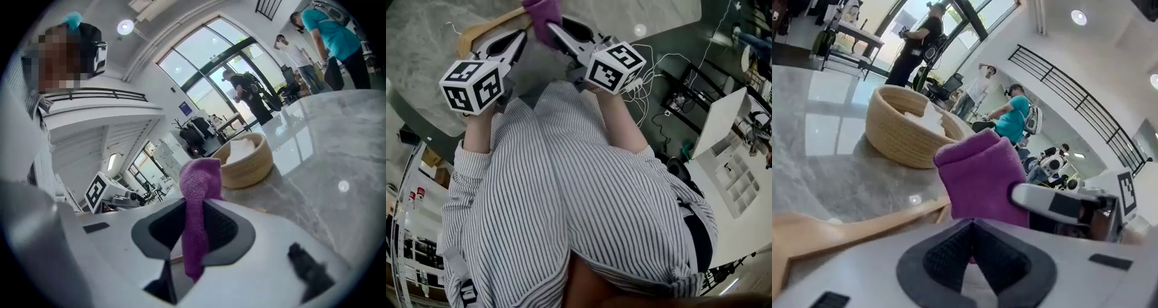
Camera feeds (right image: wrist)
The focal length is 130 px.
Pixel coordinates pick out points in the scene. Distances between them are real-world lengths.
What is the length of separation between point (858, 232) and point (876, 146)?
0.142 metres

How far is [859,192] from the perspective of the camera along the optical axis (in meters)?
0.139

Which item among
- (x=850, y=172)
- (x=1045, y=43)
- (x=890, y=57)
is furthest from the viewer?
(x=1045, y=43)

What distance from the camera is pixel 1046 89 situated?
364.0cm

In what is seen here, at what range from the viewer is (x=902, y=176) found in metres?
0.210

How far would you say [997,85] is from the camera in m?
5.110

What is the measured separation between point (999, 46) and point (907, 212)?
506.3 cm

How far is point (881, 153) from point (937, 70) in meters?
4.030

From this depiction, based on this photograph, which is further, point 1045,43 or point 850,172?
point 1045,43

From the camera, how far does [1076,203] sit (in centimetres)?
10.5

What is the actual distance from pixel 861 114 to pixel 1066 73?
17.513 ft

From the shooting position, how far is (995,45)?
3408 mm

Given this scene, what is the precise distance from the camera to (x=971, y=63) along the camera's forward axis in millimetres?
3531

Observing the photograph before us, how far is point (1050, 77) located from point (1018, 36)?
6.118 feet

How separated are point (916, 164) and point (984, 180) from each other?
15.0 cm

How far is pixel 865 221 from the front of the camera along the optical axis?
116mm

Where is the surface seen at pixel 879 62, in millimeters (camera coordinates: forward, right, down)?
(2273, -1902, -2028)

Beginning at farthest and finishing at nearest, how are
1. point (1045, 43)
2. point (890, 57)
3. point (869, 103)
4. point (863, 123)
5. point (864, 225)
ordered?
point (1045, 43), point (890, 57), point (863, 123), point (869, 103), point (864, 225)

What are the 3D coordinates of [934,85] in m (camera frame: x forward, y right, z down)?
(3.112, -0.788, -1.752)

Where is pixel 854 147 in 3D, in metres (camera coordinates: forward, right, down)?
(0.179, -0.180, -0.010)

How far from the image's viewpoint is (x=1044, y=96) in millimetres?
3682

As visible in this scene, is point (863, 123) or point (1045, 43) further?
point (1045, 43)

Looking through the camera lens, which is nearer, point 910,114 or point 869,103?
point 869,103
